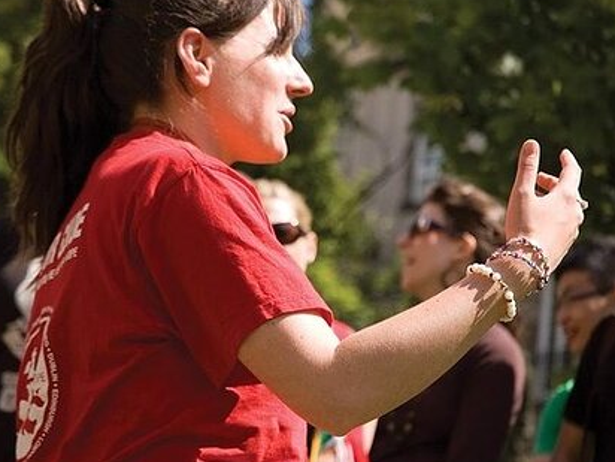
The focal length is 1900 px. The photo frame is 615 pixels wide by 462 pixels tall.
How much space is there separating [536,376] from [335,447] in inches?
764

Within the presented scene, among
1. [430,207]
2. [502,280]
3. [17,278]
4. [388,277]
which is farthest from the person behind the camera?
[388,277]

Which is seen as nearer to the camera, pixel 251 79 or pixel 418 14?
pixel 251 79

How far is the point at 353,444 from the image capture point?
18.3 feet

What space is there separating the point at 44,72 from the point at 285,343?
795 mm

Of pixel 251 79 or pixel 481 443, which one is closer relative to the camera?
pixel 251 79

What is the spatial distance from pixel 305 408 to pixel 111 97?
2.45ft

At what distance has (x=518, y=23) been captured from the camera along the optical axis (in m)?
7.02

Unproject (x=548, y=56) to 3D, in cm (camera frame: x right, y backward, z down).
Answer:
(86, -674, -62)

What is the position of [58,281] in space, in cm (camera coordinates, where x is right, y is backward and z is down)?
(-38, -290, 8)

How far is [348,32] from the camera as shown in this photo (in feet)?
28.5

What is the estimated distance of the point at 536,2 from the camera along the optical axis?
7066 millimetres

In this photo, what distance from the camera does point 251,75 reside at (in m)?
2.97

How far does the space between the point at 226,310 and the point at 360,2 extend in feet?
17.6

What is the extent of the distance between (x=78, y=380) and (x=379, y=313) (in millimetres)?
22525

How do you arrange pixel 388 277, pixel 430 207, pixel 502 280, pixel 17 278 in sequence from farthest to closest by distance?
pixel 388 277
pixel 430 207
pixel 17 278
pixel 502 280

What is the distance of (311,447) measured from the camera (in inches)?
206

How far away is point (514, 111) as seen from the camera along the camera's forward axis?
6.84 m

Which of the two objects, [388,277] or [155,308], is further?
[388,277]

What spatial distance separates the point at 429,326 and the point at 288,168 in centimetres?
1808

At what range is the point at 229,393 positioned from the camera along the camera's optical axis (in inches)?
109

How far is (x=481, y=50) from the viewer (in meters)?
7.15

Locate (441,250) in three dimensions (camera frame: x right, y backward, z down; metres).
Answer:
(0.45, -6.37, 0.07)
